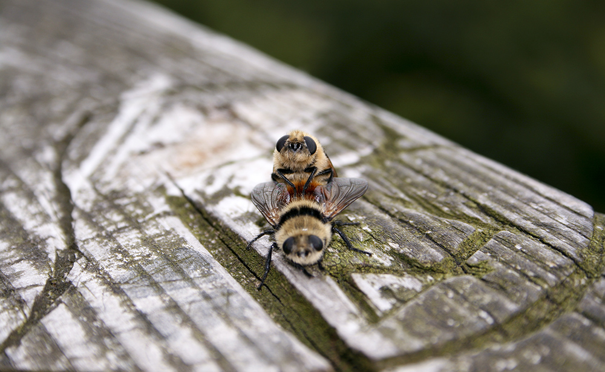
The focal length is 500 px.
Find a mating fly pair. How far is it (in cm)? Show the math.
Location: (304, 202)
Edge pixels: (302, 271), (307, 134)
Span in pixels = sqrt((307 - 302)^2 + (271 - 134)^2) = 137 px
Physical span: about 1.6 cm
Depth = focal length * physical span / span in pixels = 500 * 1.6 / 137 = 5.8 cm
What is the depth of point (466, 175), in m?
0.059
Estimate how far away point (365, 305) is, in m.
0.043
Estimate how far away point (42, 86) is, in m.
0.079
